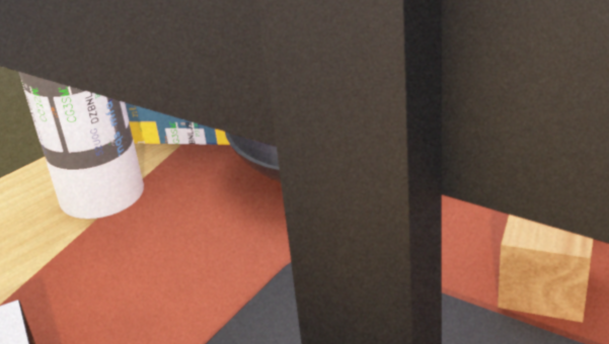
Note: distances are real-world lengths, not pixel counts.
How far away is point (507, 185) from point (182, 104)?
152 millimetres

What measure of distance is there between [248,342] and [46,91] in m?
0.207

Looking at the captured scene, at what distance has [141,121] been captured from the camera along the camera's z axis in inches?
24.98

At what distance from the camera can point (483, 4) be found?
255 millimetres

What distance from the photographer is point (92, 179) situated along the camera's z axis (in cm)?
55.0

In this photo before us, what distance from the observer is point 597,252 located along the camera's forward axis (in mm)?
490

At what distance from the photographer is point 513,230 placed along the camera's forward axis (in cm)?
44.3

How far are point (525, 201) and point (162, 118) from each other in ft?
1.296

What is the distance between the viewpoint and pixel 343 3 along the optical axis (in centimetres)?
25.3

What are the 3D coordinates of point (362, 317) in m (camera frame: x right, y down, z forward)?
(0.023, 0.057, 0.325)

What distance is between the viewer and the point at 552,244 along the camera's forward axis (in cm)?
43.0

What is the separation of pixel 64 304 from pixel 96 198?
8.9cm

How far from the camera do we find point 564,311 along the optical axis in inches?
17.44

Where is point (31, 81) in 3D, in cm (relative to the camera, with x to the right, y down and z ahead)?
(-17.0, -5.7, 51.4)

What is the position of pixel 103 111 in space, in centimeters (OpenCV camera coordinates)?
(-13.0, -3.9, 53.3)

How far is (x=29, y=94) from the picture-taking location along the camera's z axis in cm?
52.4
